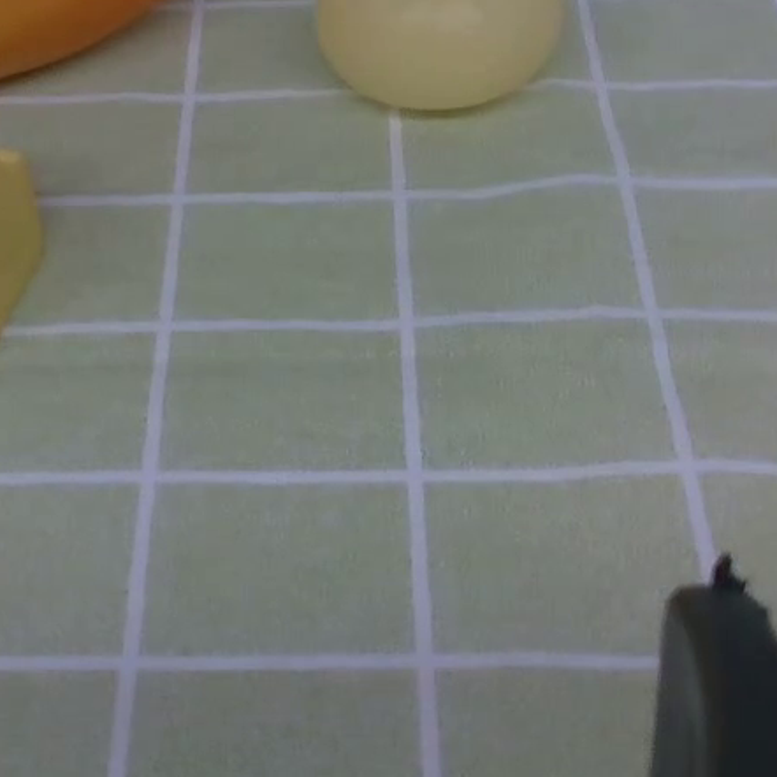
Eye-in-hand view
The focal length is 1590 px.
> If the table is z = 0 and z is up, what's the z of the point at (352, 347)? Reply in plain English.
Its height is 0.0 in.
